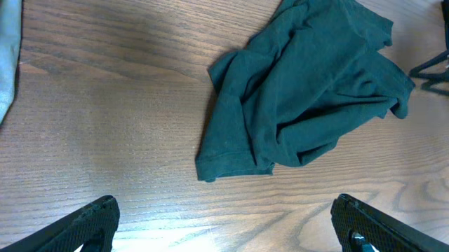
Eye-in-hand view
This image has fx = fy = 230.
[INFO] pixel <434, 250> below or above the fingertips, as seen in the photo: below
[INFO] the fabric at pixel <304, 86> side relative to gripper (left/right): right
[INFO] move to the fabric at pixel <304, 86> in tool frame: right: 12.2 cm / down: 2.8 cm / forward: 27.6 cm
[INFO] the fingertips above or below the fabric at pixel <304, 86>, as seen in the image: below
